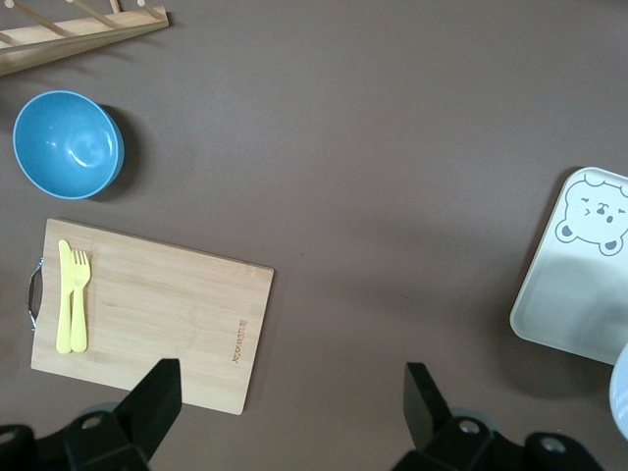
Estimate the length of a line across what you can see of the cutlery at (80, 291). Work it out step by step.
Actual span ≈ 15.2 cm
Edges: (79, 351), (81, 250)
Apparent span = √((81 - 79)² + (351 - 250)²) = 101 px
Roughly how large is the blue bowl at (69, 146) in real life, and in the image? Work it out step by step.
Actual span ≈ 13.0 cm
Edges: (30, 181), (102, 109)
Apparent span = √((102 - 30)² + (181 - 109)²) = 102 px
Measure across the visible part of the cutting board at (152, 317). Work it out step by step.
Actual span ≈ 32.1 cm
Edges: (42, 293), (257, 341)
Apparent span = √((257 - 42)² + (341 - 293)²) = 220 px
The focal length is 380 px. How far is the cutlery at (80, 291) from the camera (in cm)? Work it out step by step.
Distance = focal length · actual span / apparent span = 380 · 15.2 / 101 = 57.2 cm
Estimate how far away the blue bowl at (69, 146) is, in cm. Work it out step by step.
Distance = focal length · actual span / apparent span = 380 · 13.0 / 102 = 48.4 cm
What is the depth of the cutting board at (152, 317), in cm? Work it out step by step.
Distance = focal length · actual span / apparent span = 380 · 32.1 / 220 = 55.4 cm
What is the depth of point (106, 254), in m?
0.539
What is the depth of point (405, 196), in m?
0.538
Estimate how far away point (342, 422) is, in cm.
59.4
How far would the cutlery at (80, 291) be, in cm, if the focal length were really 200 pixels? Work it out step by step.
Distance = focal length · actual span / apparent span = 200 · 15.2 / 101 = 30.1 cm
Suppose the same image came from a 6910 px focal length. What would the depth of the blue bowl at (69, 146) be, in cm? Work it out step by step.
Distance = focal length · actual span / apparent span = 6910 · 13.0 / 102 = 880.7 cm
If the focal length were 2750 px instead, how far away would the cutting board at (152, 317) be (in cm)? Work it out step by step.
Distance = focal length · actual span / apparent span = 2750 · 32.1 / 220 = 401.2 cm
